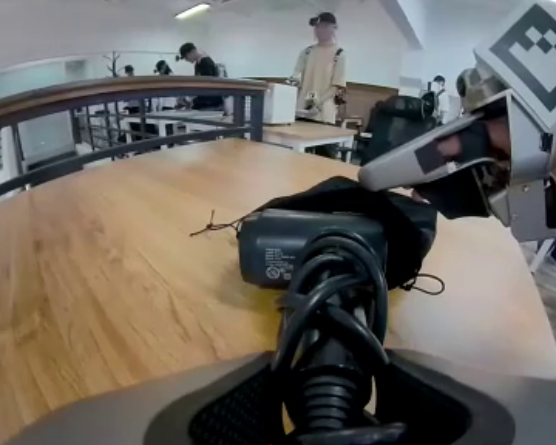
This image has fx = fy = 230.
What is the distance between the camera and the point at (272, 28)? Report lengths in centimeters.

roughly 433.3 centimeters

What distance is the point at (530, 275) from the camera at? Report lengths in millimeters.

roughly 227 millimeters

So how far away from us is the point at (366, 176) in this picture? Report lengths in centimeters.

roughly 18.0 centimeters

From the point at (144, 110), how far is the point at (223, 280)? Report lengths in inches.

roughly 95.7 inches

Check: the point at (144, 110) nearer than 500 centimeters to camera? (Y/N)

Y

